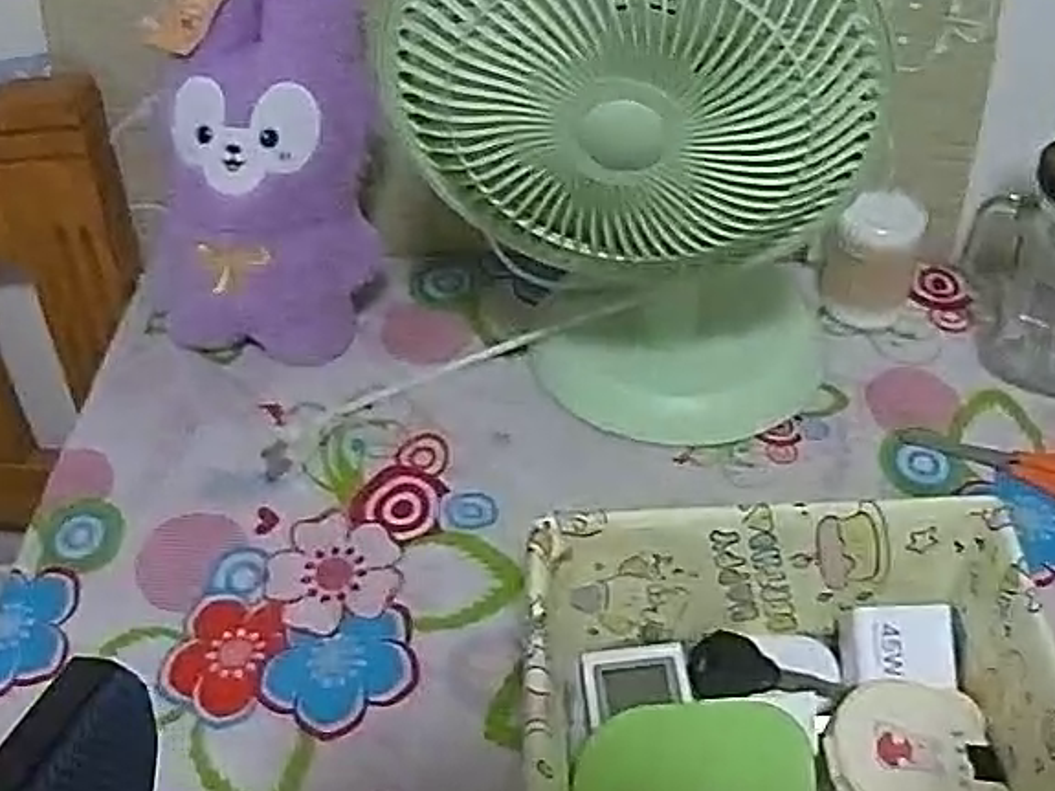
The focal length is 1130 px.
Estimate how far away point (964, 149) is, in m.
0.712
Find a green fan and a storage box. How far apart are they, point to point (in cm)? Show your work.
Green fan: at (626, 43), depth ≈ 42.1 cm
Storage box: at (729, 566), depth ≈ 45.7 cm
Offset in the image plane ≈ 21.1 cm
Depth offset = 45.7 - 42.1 = 3.6 cm
Straight-line distance = √(offset in the image plane² + depth offset²) = √(21.1² + 3.6²) = 21.4 cm
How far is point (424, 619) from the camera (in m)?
0.518
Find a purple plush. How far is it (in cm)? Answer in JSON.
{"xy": [270, 250], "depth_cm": 61.1}
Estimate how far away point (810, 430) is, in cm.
62.5
